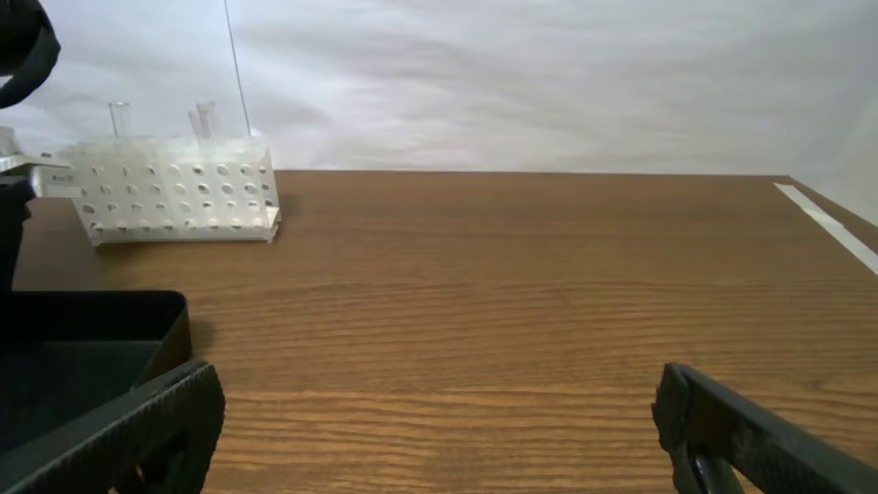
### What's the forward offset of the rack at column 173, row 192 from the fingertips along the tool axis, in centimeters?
32 centimeters.

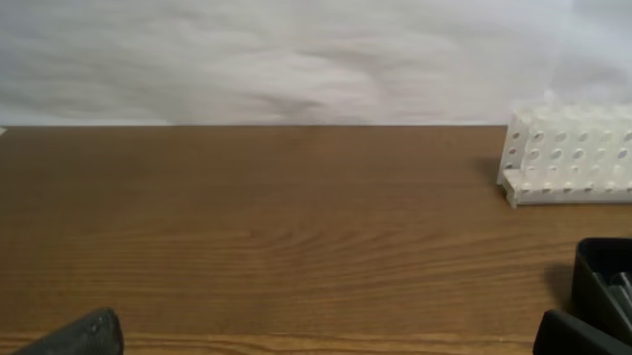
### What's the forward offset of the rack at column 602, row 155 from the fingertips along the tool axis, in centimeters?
34 centimeters.

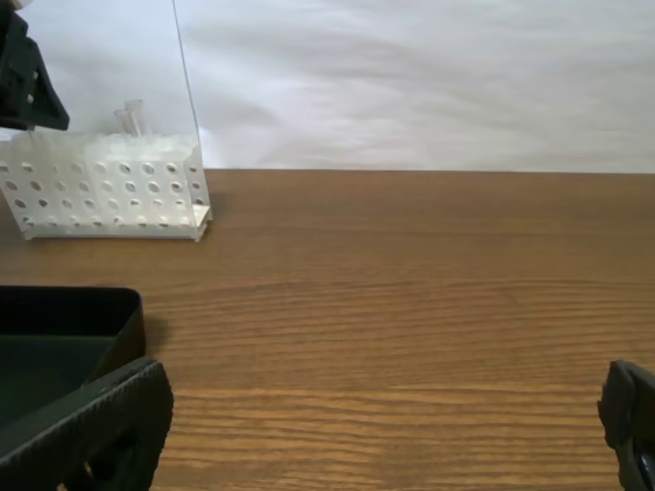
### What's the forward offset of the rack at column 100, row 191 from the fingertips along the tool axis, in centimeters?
31 centimeters.

